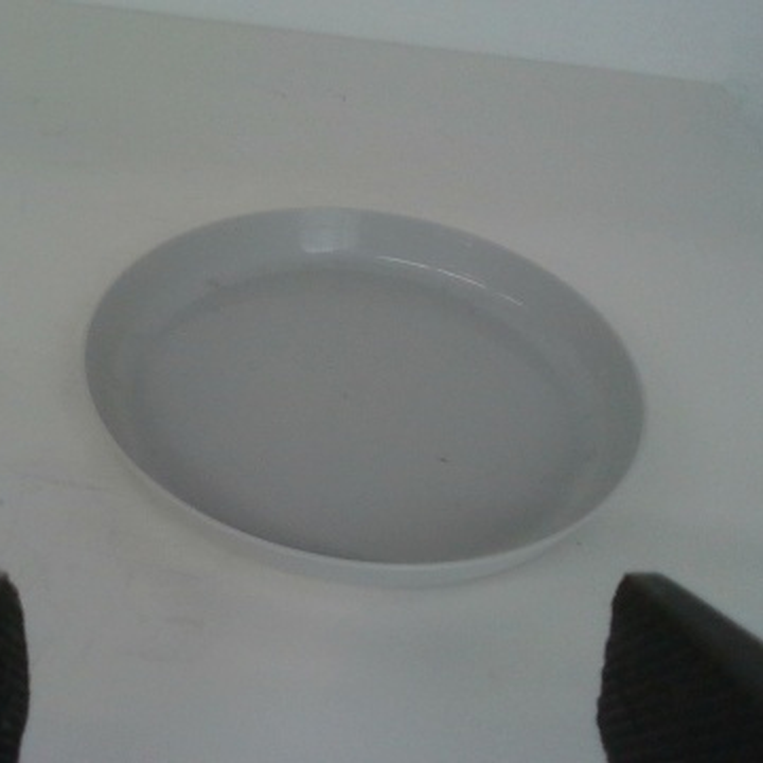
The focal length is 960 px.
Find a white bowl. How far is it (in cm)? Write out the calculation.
Location: (363, 384)
Endpoints: (87, 340), (633, 450)
Size in the image = sqrt((633 - 87)^2 + (450 - 340)^2) = 557 px
True size: about 17.6 cm
Depth = focal length * true size / size in the image = 960 * 17.6 / 557 = 30.3 cm
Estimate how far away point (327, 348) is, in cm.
34.5
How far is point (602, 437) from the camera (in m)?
0.308
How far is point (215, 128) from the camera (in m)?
0.481
